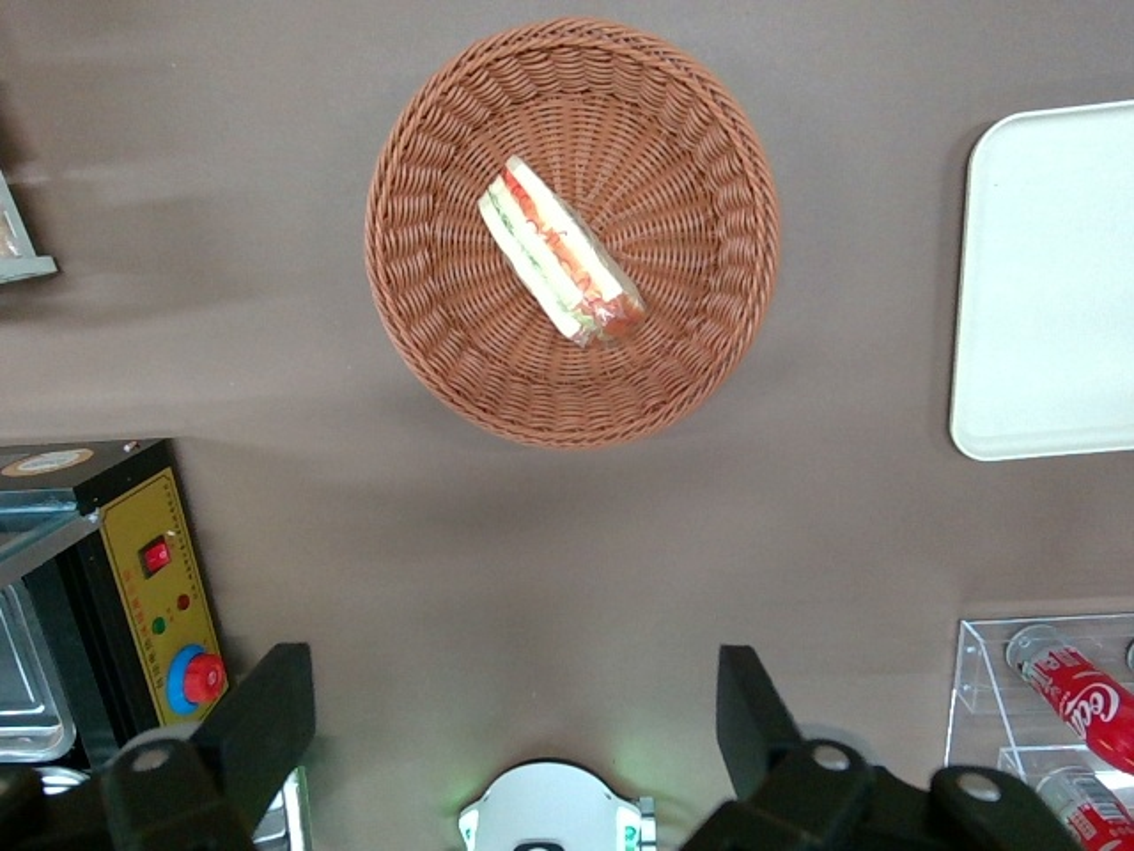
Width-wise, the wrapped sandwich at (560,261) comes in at 5.5 cm.
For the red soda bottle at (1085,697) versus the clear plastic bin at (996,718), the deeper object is the clear plastic bin.
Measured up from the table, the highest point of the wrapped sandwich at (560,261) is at 13.2 cm.
